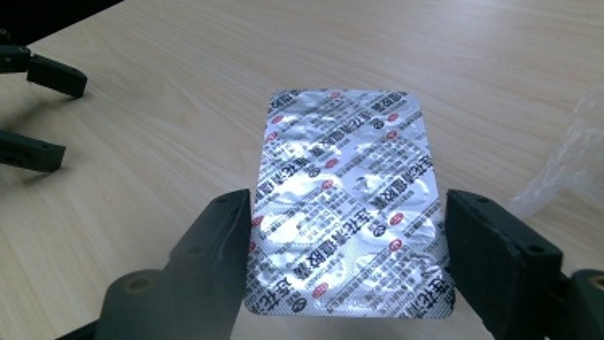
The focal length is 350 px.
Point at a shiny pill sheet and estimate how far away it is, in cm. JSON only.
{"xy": [348, 248], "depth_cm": 8.6}
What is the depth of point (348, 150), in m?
0.101
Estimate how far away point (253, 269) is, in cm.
8.4
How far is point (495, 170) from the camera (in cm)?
20.5
